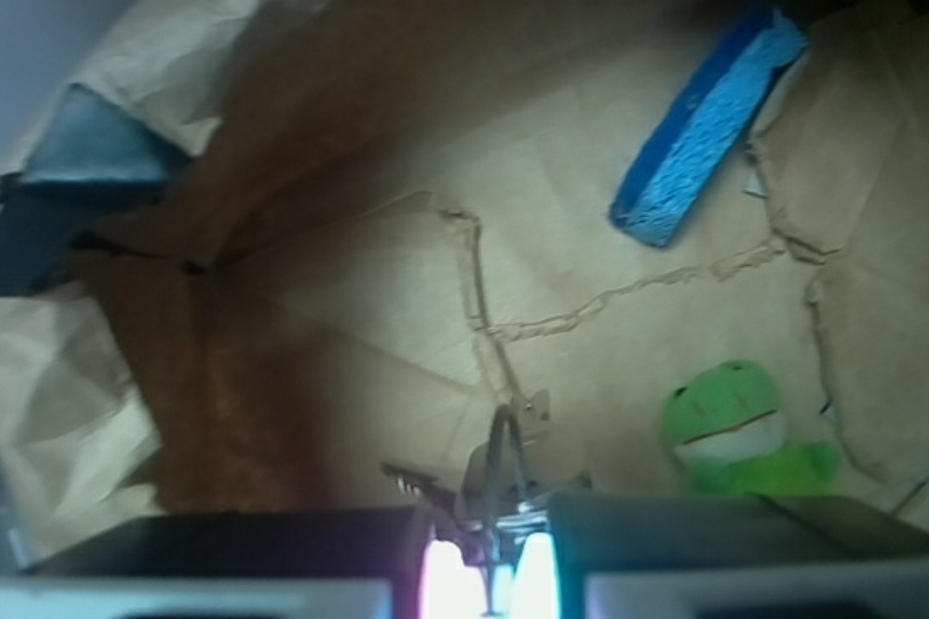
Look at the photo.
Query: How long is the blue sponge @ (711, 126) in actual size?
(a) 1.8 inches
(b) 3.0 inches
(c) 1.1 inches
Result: (b)
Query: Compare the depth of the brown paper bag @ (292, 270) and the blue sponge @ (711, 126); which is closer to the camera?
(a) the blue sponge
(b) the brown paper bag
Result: (a)
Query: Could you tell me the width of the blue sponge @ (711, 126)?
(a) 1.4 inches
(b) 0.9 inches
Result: (b)
